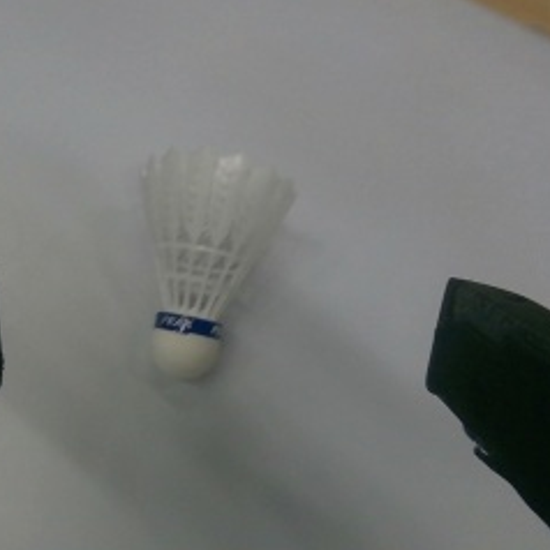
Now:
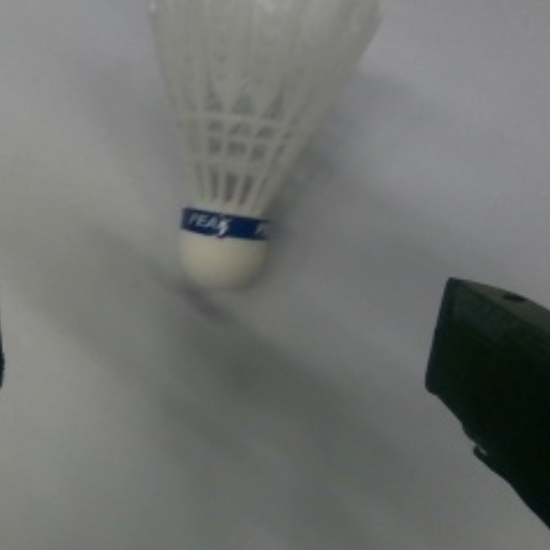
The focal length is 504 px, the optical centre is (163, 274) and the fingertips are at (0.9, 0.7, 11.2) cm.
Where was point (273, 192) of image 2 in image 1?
[225, 303]
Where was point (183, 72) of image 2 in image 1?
[162, 216]
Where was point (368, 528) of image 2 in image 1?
out of view
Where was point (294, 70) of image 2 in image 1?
[239, 219]
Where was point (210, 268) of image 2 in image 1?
[176, 357]
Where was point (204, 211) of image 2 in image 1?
[173, 314]
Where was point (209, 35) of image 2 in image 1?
[182, 192]
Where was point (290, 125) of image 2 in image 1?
[237, 256]
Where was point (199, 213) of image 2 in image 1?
[169, 315]
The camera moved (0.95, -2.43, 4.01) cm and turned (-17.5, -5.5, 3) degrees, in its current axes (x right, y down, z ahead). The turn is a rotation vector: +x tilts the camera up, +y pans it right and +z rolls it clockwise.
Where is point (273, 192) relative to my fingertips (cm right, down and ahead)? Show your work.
In image 1: (225, 303)
Lens distortion: small
Without the rotation = (225, 303) rotated by (17.5, 5.5, -3) degrees = (275, 141)
Shift in y = 141 - 192 = -51 px
Pixels from centre = 141 - 274 = -133 px
Depth = (focal length × move down - pixels from centre × move ahead) / shift = (504 × (-2.43) - (-133) × 4.01) / (-51) = (-1224.72 - (-533.33)) / (-51) = -691.39 / (-51) = 13.6 cm
Right of the camera = (x - centre x) × depth / focal length = (273 - 163) × 13.6 / 504 = 3.0 cm
Down from the camera = (y - centre y) × depth / focal length = (192 - 274) × 13.6 / 504 = -2.2 cm
From the fingertips = (right, down, depth) - fingertips = (3.0, -2.2, 13.6) - (0.9, 0.7, 11.2) = (2.1, -2.9, 2.4) cm
Would the fingertips close on that exact spot? no
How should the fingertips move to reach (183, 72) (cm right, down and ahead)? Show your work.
In image 1: (162, 216)
Lens distortion: small
Without the rotation = (162, 216) rotated by (17.5, 5.5, -3) degrees = (205, 47)
Shift in y = 47 - 72 = -25 px
Pixels from centre = 47 - 274 = -227 px
Depth = (focal length × move down - pixels from centre × move ahead) / shift = (504 × (-2.43) - (-227) × 4.01) / (-25) = (-1224.72 - (-910.27)) / (-25) = -314.45 / (-25) = 12.6 cm
Right of the camera = (x - centre x) × depth / focal length = (183 - 163) × 12.6 / 504 = 0.5 cm
Down from the camera = (y - centre y) × depth / focal length = (72 - 274) × 12.6 / 504 = -5.0 cm
From the fingertips = (right, down, depth) - fingertips = (0.5, -5.0, 12.6) - (0.9, 0.7, 11.2) = (-0.4, -5.7, 1.4) cm
Would the fingertips close on that exact spot? no
